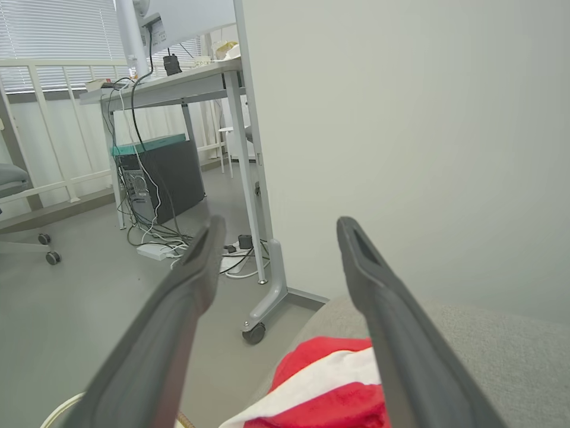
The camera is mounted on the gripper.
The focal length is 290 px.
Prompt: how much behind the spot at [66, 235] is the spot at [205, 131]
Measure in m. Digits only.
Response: 1.43

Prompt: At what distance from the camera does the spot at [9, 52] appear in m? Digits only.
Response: 1.88

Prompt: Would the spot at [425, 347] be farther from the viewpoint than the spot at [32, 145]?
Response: no

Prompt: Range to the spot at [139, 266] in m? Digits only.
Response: 1.38

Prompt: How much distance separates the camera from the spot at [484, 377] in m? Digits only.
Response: 0.27

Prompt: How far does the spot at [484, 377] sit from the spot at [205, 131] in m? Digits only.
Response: 3.46

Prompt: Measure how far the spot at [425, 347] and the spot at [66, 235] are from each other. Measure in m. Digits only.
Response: 2.40

